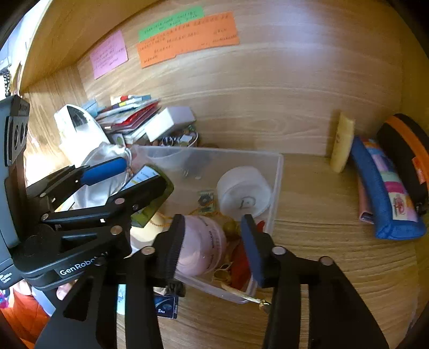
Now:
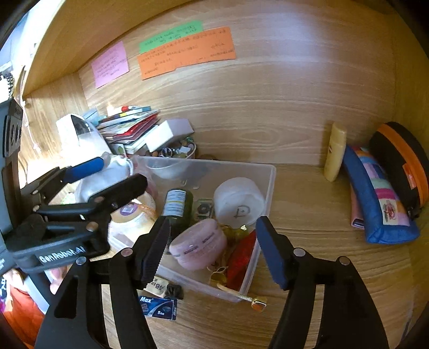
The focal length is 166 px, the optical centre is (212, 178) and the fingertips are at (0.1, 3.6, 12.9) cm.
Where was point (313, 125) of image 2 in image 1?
[320, 114]
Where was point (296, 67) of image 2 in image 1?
[302, 54]
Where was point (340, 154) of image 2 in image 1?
[347, 145]
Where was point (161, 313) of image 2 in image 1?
[161, 311]
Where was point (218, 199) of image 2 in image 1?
[222, 190]
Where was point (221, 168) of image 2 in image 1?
[224, 157]
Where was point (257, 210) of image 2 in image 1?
[263, 202]
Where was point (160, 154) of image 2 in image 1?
[160, 143]
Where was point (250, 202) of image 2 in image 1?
[256, 193]
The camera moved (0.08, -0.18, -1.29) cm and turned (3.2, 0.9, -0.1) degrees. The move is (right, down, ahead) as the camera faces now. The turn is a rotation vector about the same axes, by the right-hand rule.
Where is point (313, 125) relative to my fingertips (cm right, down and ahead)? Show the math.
In image 1: (320, 114)
Lens distortion: too large to triangulate
Estimated depth ≈ 24.8 cm
Right of the camera ≈ 18.2 cm
Down from the camera ≈ -9.6 cm
Offset = (right, down, depth) − fingertips = (18.2, -9.6, 24.8) − (0.1, 3.6, 12.9) = (18.1, -13.2, 11.9) cm
Between the fingers? no
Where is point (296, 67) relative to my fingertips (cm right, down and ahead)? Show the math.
In image 1: (302, 54)
Lens distortion: too large to triangulate
Estimated depth ≈ 19.9 cm
Right of the camera ≈ 13.5 cm
Down from the camera ≈ -18.0 cm
Offset = (right, down, depth) − fingertips = (13.5, -18.0, 19.9) − (0.1, 3.6, 12.9) = (13.4, -21.6, 7.0) cm
Between the fingers? no
